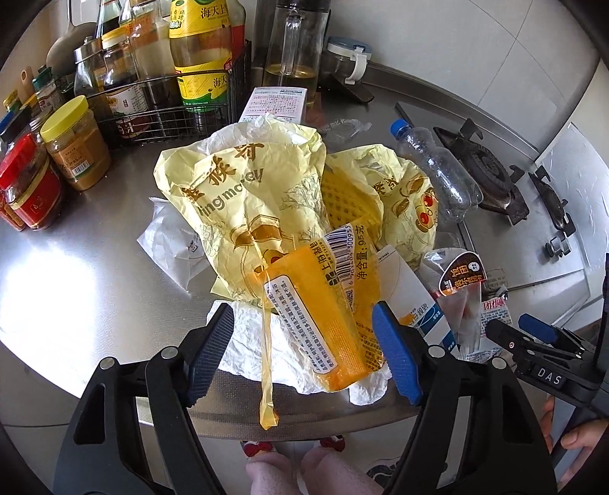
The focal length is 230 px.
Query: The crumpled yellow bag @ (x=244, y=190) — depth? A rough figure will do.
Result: Roughly 5 inches
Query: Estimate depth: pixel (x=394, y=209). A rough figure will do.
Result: Roughly 8 inches
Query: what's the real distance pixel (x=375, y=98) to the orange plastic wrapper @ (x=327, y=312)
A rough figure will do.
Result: Roughly 18 inches
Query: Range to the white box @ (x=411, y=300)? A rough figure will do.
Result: Roughly 6 inches
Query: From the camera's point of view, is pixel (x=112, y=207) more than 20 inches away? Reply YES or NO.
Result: NO
